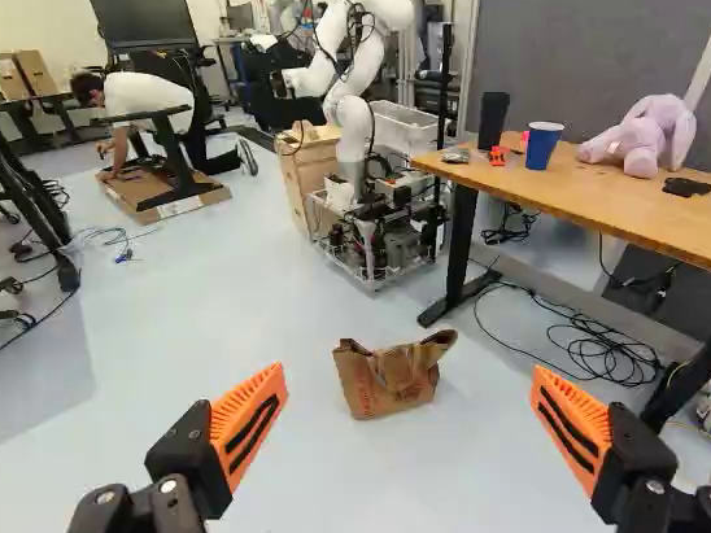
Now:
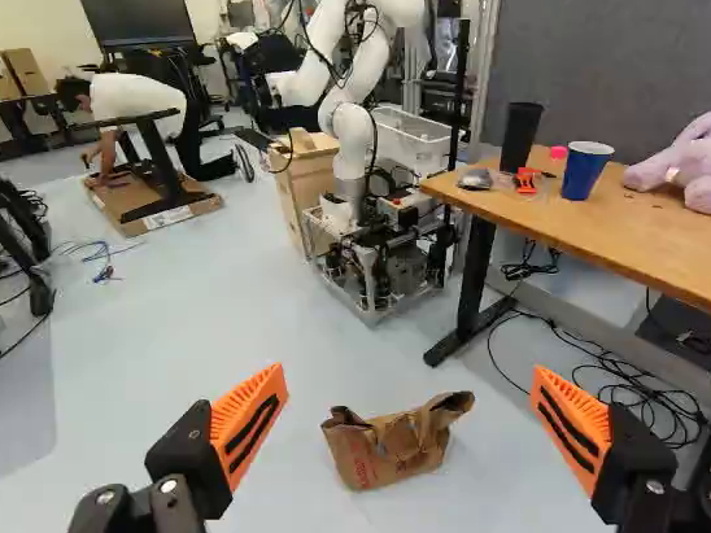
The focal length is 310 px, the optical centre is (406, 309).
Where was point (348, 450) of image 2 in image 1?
[353, 377]
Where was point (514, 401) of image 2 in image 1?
[496, 353]
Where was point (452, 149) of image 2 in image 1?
[439, 136]
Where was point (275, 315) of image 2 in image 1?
[284, 288]
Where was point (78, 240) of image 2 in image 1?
[97, 227]
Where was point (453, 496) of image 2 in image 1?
[442, 422]
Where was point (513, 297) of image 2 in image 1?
[496, 270]
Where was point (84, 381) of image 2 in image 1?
[116, 343]
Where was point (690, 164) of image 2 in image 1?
[629, 138]
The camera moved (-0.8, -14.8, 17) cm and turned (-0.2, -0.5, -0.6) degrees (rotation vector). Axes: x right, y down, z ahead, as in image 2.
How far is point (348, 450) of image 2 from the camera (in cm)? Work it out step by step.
In image 1: (353, 377)
Lens distortion: small
Without the rotation = (353, 377) rotated by (0.2, 0.5, 0.6) degrees = (355, 375)
Shift in y = 375 - 450 = -75 px
Pixels from centre = 375 - 309 = 66 px
Depth = (focal length · move down - pixels from centre · move ahead) / shift = (310 · (-14.8) - 66 · 17) / (-75) = (-4588 - 1122) / (-75) = -5710 / (-75) = 76.1 cm
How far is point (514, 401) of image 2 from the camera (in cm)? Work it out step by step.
In image 1: (496, 353)
Lens distortion: small
Without the rotation = (496, 353) rotated by (0.2, 0.5, 0.6) degrees = (498, 353)
Shift in y = 353 - 401 = -48 px
Pixels from centre = 353 - 309 = 44 px
Depth = (focal length · move down - pixels from centre · move ahead) / shift = (310 · (-14.8) - 44 · 17) / (-48) = (-4588 - 748) / (-48) = -5336 / (-48) = 111.2 cm
